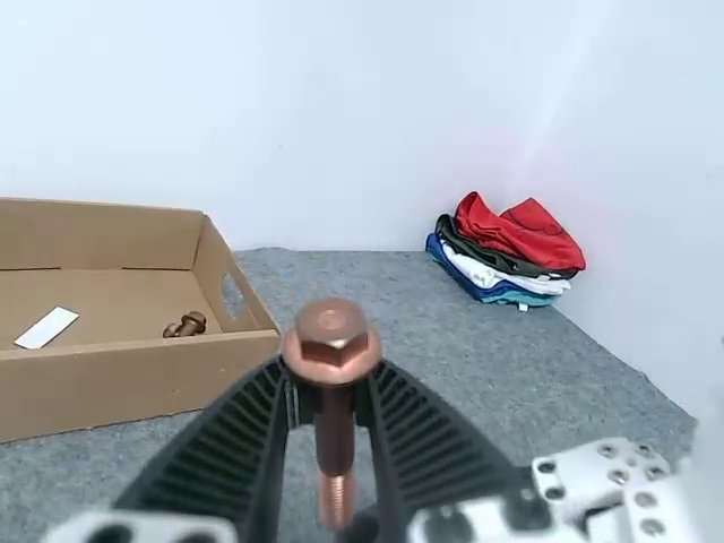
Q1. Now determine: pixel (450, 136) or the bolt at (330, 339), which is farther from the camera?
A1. I'd go with pixel (450, 136).

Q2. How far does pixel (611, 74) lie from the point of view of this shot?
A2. Approximately 716 mm.

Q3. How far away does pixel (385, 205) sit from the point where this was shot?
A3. 709 mm.

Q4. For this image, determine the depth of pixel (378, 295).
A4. 619 mm.

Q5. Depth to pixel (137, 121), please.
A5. I'd say 473 mm.

